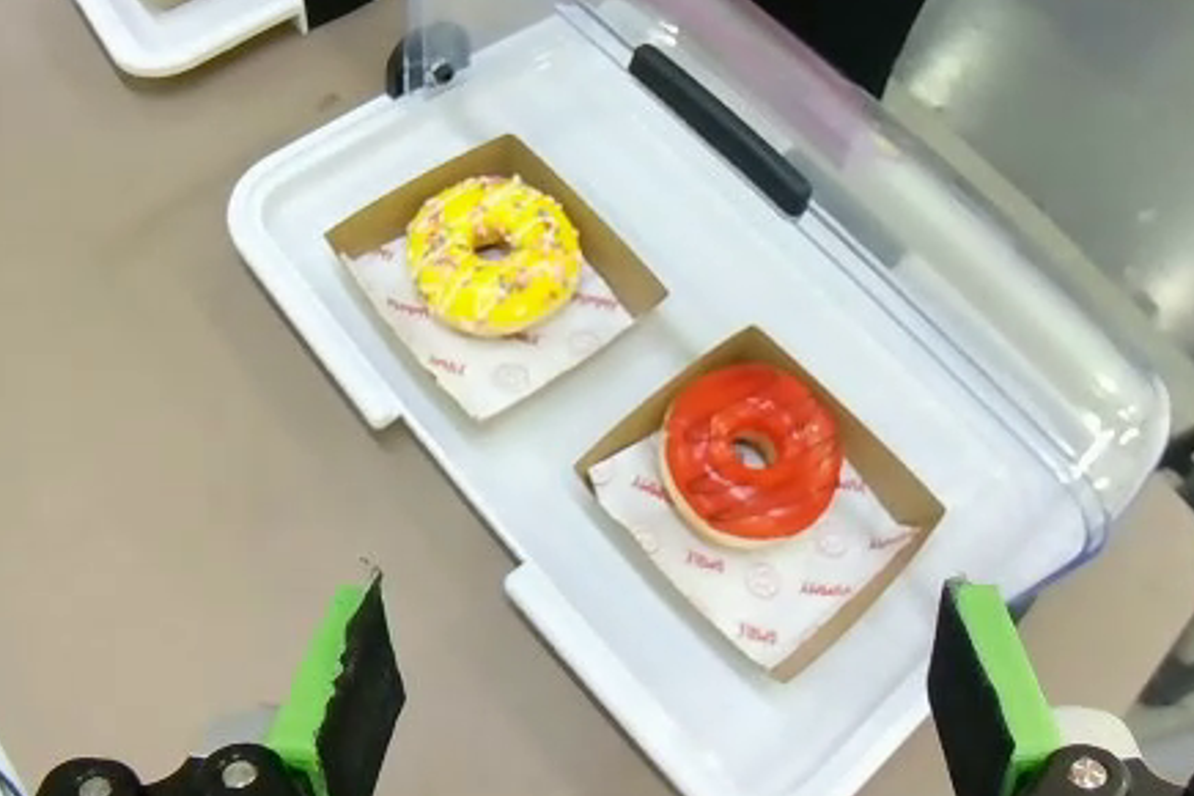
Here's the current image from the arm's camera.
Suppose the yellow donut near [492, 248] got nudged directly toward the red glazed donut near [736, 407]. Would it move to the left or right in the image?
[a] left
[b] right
b
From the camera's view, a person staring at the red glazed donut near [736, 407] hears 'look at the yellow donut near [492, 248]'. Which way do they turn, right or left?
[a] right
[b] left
b
